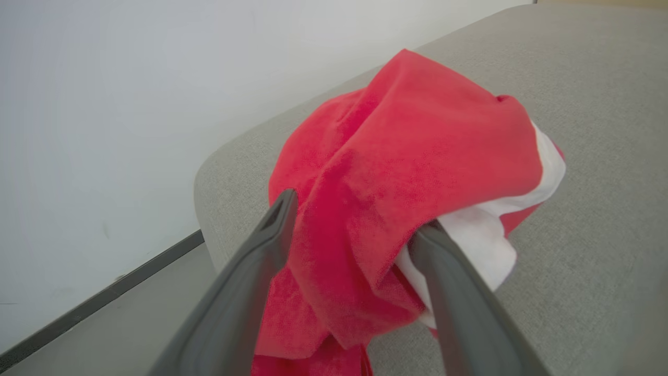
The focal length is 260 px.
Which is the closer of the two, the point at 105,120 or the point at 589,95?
the point at 589,95

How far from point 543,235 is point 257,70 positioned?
65.1 cm

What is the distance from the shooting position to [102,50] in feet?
1.470

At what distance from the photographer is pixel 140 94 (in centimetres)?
52.1

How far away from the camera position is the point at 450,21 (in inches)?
34.36

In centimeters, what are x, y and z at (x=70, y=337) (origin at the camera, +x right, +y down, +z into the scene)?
(-58.1, 33.5, 53.4)

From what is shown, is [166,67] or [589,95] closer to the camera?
[589,95]

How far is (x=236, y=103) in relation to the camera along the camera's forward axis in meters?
0.654

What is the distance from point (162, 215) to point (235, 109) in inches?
14.06

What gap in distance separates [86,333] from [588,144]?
917 millimetres

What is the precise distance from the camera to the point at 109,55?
18.00 inches

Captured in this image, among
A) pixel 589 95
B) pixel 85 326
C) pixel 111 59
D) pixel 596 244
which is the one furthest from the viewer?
pixel 85 326

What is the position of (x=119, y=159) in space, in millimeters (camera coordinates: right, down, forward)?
(-476, -59, 564)

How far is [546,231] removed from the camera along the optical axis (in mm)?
193

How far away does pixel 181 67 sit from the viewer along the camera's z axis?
53.9 cm

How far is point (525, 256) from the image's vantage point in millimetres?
184

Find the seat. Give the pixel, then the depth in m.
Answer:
[600,104], 0.276 m

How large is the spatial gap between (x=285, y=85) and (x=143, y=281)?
60.7 centimetres
